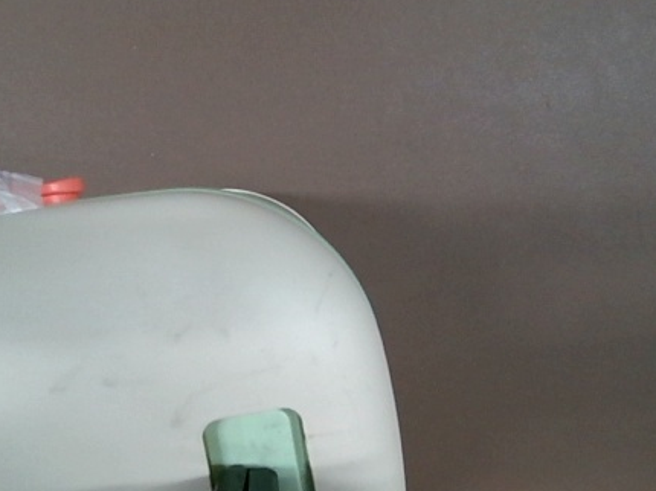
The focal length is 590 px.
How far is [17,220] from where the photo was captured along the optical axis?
153 mm

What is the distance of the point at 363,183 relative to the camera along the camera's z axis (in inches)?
12.88

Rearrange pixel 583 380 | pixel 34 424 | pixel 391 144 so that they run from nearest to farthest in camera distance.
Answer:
pixel 34 424, pixel 391 144, pixel 583 380

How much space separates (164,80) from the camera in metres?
0.314

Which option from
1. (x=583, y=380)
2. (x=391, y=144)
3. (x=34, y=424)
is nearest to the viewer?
(x=34, y=424)

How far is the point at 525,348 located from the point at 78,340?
0.270 meters

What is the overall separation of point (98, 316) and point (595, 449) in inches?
12.60

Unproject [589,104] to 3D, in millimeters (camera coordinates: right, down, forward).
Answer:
(140, -75, 329)

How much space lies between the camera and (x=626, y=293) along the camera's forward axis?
0.342 meters

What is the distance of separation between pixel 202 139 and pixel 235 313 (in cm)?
19.6

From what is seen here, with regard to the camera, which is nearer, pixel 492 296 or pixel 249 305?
pixel 249 305

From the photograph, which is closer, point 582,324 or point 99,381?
point 99,381

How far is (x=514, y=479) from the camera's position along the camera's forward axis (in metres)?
0.351

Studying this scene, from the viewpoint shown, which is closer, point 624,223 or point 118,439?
point 118,439

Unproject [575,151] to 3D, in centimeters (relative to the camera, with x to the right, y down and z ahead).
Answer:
(13.5, -5.1, 33.2)

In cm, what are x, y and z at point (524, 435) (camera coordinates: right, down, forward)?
(11.6, 11.3, 34.9)

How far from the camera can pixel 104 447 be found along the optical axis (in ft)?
0.468

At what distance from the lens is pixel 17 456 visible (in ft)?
0.464

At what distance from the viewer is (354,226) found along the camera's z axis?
1.081 feet

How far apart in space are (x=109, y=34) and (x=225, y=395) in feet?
0.789

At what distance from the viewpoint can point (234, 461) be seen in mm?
146

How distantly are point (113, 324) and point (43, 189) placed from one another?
5.3 cm

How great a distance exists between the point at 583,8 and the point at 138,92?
0.239 meters
